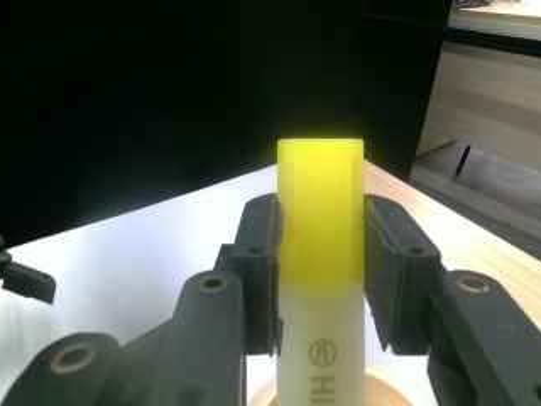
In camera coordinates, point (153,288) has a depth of 36.8 cm.
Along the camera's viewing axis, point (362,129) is 114.3 cm out.
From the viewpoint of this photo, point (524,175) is 169.6 cm away.
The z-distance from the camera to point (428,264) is 6.6 cm.
